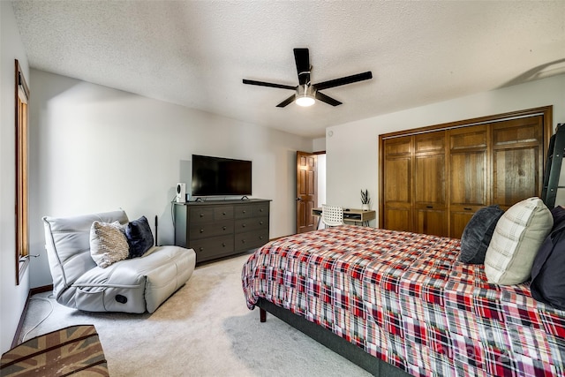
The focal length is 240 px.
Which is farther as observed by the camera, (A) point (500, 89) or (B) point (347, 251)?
(A) point (500, 89)

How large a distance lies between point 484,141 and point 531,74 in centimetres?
87

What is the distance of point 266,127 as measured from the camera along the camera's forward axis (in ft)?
16.9

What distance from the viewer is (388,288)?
134 centimetres

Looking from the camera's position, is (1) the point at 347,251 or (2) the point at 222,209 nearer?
(1) the point at 347,251

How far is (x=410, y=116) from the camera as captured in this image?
13.2 ft

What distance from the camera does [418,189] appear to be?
392cm

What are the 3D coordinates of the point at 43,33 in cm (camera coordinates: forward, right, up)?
(207, -207, 135)

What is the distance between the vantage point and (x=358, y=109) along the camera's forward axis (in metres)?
4.04

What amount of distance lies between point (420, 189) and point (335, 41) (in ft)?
9.27

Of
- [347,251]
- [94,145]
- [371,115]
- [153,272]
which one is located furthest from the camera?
[371,115]

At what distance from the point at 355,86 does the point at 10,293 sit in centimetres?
380

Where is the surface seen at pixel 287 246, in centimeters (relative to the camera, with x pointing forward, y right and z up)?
(198, 4, -48)

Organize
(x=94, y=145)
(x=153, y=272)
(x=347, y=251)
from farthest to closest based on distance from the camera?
(x=94, y=145)
(x=153, y=272)
(x=347, y=251)

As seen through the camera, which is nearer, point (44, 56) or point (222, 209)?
point (44, 56)

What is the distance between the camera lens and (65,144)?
2.86 metres

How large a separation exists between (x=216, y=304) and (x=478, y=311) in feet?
7.17

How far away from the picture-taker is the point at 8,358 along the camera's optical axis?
1.09 meters

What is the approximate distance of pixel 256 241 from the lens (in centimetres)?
434

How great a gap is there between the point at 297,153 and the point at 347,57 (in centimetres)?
327

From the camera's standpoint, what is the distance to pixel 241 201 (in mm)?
4082

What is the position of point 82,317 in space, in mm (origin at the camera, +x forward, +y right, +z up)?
(2174, -1822, -1175)

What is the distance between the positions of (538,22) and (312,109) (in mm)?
2588
